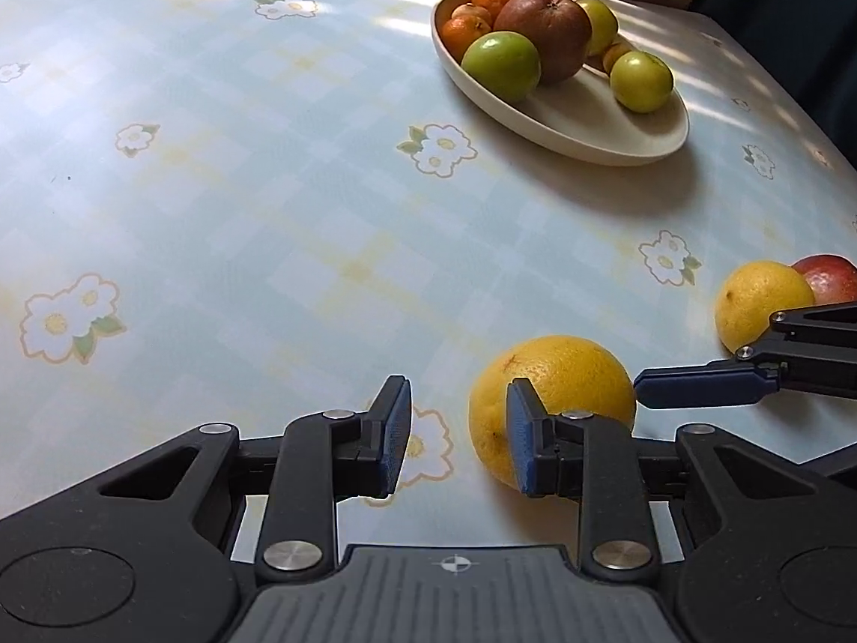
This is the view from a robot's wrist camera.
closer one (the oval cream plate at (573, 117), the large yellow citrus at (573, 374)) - the large yellow citrus
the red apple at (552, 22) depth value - 34 centimetres
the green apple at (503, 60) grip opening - 4 centimetres
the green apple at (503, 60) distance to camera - 31 centimetres
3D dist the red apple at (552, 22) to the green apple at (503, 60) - 5 centimetres
